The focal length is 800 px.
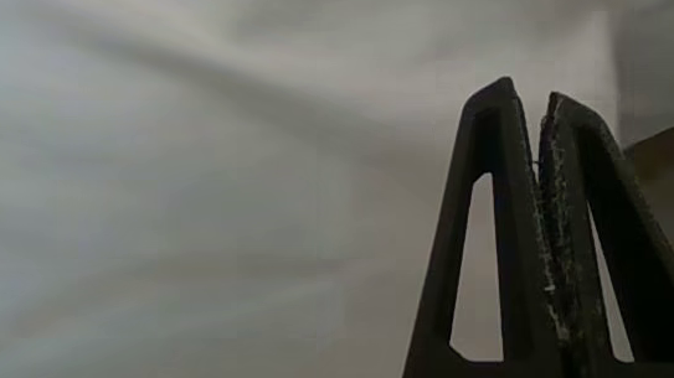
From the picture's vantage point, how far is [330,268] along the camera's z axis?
19.2cm

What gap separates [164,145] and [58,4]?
0.121 feet

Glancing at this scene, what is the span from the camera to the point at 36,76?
0.611 ft

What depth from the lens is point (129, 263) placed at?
0.197 metres

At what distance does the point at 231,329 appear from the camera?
0.658 ft

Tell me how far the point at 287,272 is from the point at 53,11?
2.99 inches

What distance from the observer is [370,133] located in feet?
0.601

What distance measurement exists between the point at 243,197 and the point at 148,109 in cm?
2.8

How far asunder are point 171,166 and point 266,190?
2.1cm

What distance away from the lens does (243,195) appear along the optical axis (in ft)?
0.621

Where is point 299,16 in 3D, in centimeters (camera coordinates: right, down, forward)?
(-0.8, -3.8, 17.8)

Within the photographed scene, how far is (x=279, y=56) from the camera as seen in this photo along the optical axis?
7.09 inches

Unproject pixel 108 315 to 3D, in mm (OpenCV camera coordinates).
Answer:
(-52, 30, 203)

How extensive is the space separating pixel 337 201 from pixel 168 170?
38mm

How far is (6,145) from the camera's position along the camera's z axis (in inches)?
7.54

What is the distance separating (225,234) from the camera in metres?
0.193

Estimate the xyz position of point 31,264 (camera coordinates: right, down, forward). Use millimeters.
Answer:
(-68, 17, 200)

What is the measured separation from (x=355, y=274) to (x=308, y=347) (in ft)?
0.075
